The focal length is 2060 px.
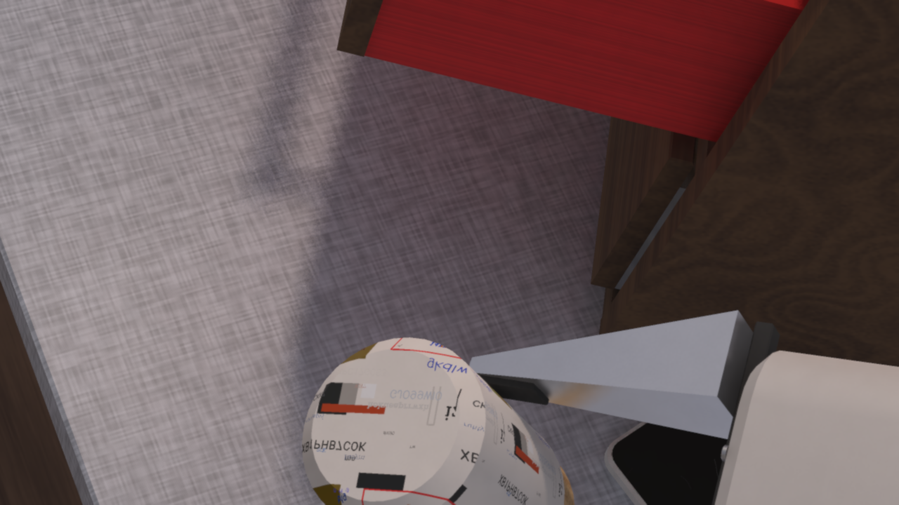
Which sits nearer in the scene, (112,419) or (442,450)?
(442,450)

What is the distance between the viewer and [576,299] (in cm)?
103.8

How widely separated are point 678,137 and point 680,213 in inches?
1.36

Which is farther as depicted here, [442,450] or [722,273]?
[722,273]

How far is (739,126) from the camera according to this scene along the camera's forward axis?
0.851 m

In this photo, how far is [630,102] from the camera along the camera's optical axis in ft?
2.904

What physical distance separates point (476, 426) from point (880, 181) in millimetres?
313

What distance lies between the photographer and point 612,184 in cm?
102.6

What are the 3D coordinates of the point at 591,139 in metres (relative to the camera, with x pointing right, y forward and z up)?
(0.075, 1.085, 0.059)

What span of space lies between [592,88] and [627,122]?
0.486 feet

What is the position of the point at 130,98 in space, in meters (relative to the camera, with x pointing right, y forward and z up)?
(-0.160, 1.035, 0.077)

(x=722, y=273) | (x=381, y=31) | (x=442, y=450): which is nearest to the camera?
(x=442, y=450)

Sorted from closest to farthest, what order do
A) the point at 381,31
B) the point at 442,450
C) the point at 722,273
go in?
the point at 442,450
the point at 381,31
the point at 722,273

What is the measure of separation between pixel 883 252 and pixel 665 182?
101mm

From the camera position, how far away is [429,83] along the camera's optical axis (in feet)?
3.539

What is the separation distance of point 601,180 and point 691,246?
0.496 feet

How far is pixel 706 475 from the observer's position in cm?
99.9

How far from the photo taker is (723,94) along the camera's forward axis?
87.0 centimetres

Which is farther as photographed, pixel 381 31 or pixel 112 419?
pixel 112 419

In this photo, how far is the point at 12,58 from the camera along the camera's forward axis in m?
1.031

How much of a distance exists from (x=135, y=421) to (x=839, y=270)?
330 millimetres

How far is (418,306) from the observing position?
3.334 ft

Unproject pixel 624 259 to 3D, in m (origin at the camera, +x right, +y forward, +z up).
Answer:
(0.085, 0.997, -0.003)
